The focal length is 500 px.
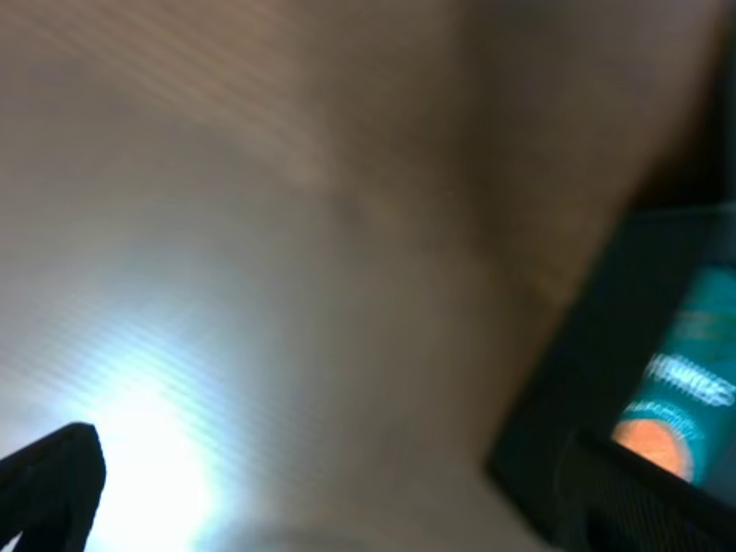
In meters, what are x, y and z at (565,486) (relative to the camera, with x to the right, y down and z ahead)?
(0.036, 0.039, 0.095)

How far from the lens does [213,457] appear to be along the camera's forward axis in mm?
286

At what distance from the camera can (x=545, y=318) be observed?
31.6 cm

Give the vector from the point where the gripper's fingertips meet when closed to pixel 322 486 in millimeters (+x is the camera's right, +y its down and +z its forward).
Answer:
(-19, 94, 204)

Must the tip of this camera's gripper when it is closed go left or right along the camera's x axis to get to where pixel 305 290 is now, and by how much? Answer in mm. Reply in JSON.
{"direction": "left", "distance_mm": 28}

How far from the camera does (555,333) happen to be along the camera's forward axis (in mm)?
318

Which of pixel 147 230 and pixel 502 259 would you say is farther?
pixel 502 259

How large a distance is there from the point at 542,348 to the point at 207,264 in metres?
0.21

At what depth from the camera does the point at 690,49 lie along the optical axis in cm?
31.9

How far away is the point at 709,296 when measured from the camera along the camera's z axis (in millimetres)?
281

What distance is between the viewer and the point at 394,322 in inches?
11.78

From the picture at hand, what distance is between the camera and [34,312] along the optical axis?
261mm

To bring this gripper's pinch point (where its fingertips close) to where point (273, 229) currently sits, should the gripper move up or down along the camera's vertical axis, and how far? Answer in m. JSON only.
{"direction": "up", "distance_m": 0.060}

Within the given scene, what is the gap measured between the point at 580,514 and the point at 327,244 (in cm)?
21.6

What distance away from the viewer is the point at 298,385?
29.2 cm

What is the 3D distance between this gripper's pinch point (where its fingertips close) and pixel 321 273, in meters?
0.20

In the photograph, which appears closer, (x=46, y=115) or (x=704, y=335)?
(x=46, y=115)

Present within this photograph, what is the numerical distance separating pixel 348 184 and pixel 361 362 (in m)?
0.10

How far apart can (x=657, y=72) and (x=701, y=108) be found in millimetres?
37

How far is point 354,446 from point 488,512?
0.10 meters

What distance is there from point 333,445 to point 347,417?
0.02 m

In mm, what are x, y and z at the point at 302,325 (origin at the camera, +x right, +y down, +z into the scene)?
(-39, 29, 289)

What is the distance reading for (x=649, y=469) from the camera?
0.08 meters

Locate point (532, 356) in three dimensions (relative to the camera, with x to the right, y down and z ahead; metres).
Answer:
(0.101, 0.050, 0.317)

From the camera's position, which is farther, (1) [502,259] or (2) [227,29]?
(1) [502,259]
